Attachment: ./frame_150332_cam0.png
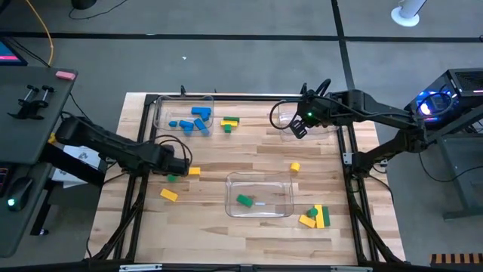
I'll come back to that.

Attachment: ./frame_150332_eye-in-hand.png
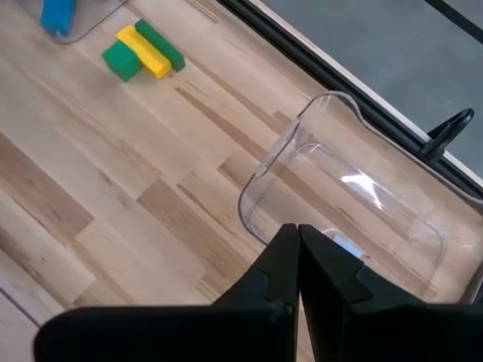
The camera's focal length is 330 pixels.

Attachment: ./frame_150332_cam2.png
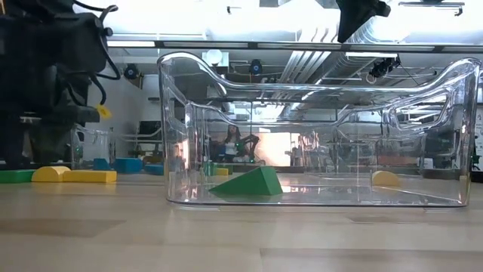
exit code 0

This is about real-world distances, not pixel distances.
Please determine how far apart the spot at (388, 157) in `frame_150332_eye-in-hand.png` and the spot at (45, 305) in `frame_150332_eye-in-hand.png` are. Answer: I get 0.437 metres.
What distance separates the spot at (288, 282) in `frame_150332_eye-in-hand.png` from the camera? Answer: Around 0.067 metres.
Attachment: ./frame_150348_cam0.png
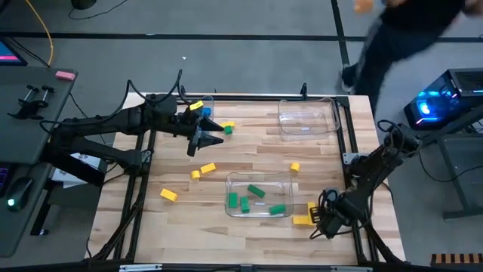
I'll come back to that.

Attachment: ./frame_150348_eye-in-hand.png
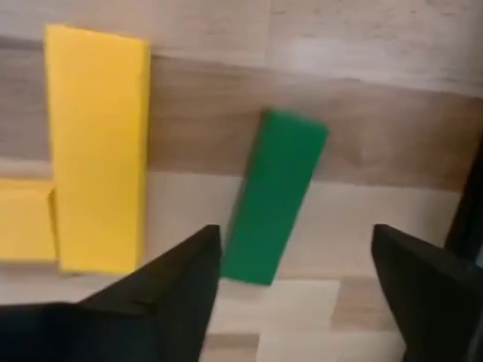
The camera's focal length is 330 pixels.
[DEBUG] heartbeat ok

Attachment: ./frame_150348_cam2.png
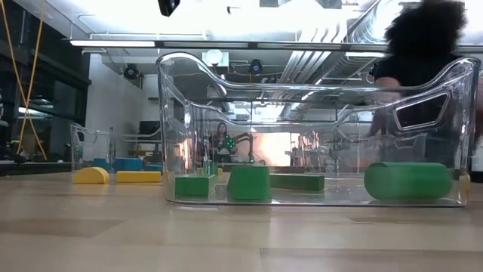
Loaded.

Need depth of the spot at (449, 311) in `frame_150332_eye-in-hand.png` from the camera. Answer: The spot at (449, 311) in `frame_150332_eye-in-hand.png` sits about 0.034 metres away.
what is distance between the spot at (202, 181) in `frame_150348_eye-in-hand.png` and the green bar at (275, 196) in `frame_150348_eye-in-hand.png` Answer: They're about 0.031 metres apart.
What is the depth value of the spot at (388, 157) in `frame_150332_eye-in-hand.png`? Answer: 0.417 metres or so.
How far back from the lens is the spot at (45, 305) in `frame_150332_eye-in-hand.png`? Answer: Maybe 0.365 metres.
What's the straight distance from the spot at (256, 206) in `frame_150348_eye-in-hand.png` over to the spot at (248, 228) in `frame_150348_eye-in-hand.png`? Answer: About 0.011 metres, straight-line.
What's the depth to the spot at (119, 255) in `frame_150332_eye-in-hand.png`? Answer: Its depth is about 0.379 metres.
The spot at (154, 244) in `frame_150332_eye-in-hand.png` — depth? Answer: Depth: 0.383 metres.
